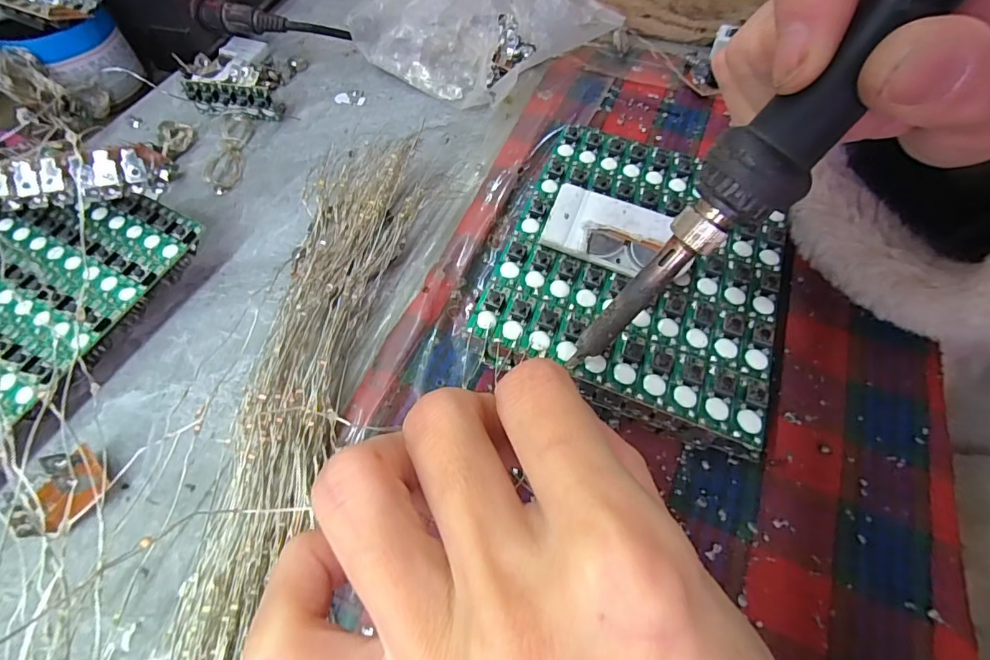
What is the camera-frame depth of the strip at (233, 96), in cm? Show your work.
Edges: (184, 93), (284, 106)
Physical size parallel to the image plane ≈ 5.3 cm
Apparent size = √((284 - 184)² + (106 - 93)²) = 101 px
Focal length ≈ 490 px
Depth = focal length · physical size / apparent size = 490 · 5.3 / 101 = 25.7 cm
